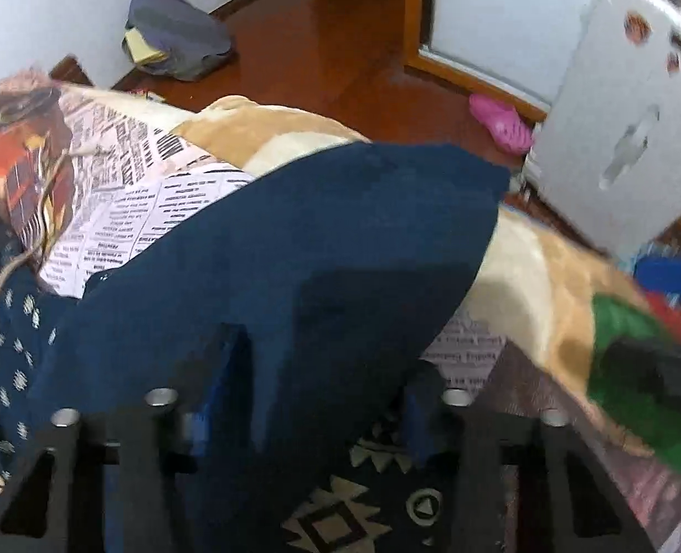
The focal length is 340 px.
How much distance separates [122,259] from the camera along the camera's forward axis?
17.3 centimetres

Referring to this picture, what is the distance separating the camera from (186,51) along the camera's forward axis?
0.906 metres

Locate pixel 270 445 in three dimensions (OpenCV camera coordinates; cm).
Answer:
(-2.1, 5.4, 9.6)

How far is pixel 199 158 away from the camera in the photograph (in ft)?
0.677

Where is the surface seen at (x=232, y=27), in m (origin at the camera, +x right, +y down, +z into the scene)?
(-0.470, -1.120, 1.170)

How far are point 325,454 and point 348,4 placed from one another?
1739mm

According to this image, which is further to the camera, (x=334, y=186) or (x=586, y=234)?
(x=586, y=234)

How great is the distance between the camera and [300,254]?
12.9 centimetres

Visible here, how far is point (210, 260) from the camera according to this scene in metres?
0.134

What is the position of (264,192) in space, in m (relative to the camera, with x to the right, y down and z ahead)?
(-0.034, -0.038, 0.147)

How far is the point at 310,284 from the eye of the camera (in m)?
0.121

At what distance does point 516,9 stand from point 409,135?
1.599ft

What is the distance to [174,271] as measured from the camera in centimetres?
13.5

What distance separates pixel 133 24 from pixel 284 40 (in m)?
0.609

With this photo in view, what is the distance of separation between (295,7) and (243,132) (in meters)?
1.551

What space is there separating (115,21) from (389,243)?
1.431 metres

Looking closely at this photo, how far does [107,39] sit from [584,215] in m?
1.664

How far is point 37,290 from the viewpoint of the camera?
158mm

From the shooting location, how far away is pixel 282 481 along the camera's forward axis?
3.76 inches

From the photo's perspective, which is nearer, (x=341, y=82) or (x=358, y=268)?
(x=358, y=268)

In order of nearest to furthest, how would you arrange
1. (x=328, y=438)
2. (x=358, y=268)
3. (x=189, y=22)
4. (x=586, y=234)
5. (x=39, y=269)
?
(x=328, y=438)
(x=358, y=268)
(x=39, y=269)
(x=586, y=234)
(x=189, y=22)

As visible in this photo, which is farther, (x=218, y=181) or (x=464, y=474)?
(x=218, y=181)

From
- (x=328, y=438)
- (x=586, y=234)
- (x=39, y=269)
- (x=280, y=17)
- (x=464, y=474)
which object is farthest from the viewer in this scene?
(x=280, y=17)
